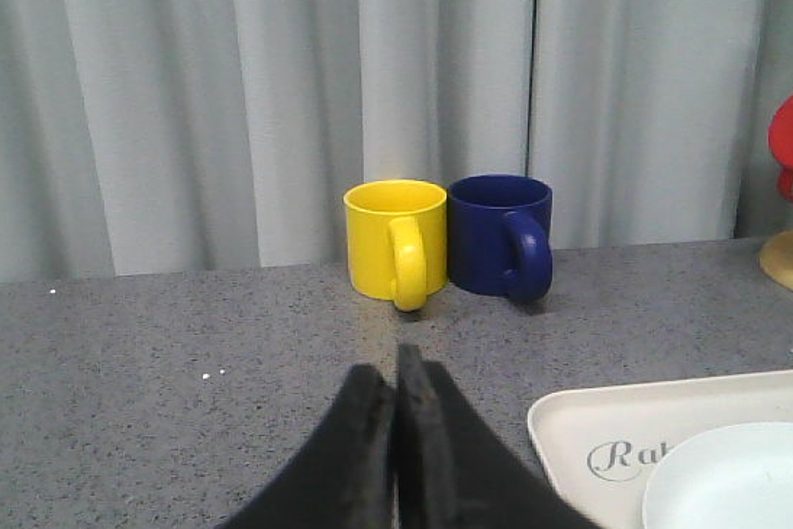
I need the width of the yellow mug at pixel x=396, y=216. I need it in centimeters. About 8.3 centimeters.
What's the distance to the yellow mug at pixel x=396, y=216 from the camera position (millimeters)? 569 millimeters, roughly.
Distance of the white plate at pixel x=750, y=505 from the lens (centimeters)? 37.2 centimeters, roughly.
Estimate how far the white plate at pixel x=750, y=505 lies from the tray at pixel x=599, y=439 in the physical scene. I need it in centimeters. My estimate is 8.4 centimeters.
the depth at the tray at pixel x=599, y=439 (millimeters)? I'd say 424 millimeters.
